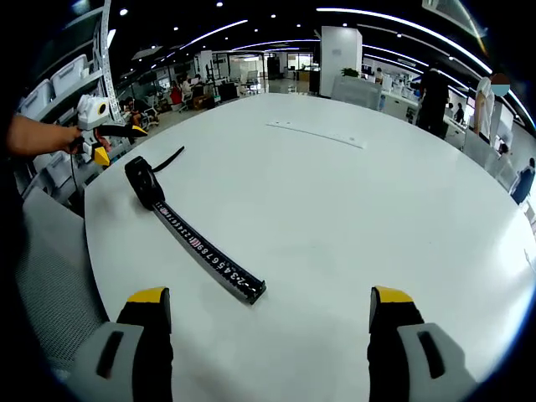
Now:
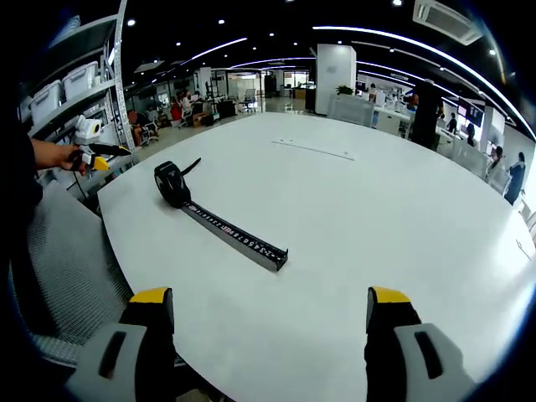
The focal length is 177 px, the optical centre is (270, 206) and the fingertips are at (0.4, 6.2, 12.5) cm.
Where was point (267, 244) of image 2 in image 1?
[240, 268]
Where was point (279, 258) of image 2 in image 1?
[254, 289]
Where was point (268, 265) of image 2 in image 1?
[242, 297]
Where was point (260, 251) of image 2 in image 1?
[231, 277]
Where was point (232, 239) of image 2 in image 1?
[199, 257]
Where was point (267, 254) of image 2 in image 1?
[240, 282]
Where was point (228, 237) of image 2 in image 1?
[195, 253]
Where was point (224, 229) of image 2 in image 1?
[192, 243]
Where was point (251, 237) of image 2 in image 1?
[222, 256]
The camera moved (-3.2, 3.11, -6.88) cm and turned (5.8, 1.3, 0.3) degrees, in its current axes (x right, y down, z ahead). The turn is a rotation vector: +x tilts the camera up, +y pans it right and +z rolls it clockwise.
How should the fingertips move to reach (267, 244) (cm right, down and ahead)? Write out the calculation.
Match in image 1: (240, 268)
Lens distortion: small
Corrected for the turn = (240, 268) rotated by (-5.8, -1.3, -0.3) degrees = (235, 289)
Shift in y = 289 - 244 = 45 px
Pixels from centre = 289 - 206 = 83 px
Depth = (focal length * move down - pixels from centre * move ahead) / shift = (177 * 3.11 - 83 * (-6.88)) / 45 = (550.47 - (-571.04)) / 45 = 1121.51 / 45 = 24.9 cm
Right of the camera = (x - centre x) * depth / focal length = (267 - 270) * 24.9 / 177 = -0.4 cm
Down from the camera = (y - centre y) * depth / focal length = (244 - 206) * 24.9 / 177 = 5.3 cm
Offset = (right, down, depth) - fingertips = (-0.4, 5.3, 24.9) - (0.4, 6.2, 12.5) = (-0.8, -0.9, 12.4) cm
Would the fingertips close on that exact spot? no
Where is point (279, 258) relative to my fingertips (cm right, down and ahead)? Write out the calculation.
Match in image 1: (254, 289)
Lens distortion: too large to triangulate
Depth: about 22.2 cm
Right of the camera: about 1.1 cm
Down from the camera: about 6.7 cm
Offset = (right, down, depth) - fingertips = (1.1, 6.7, 22.2) - (0.4, 6.2, 12.5) = (0.7, 0.5, 9.7) cm
Would the fingertips close on that exact spot? no
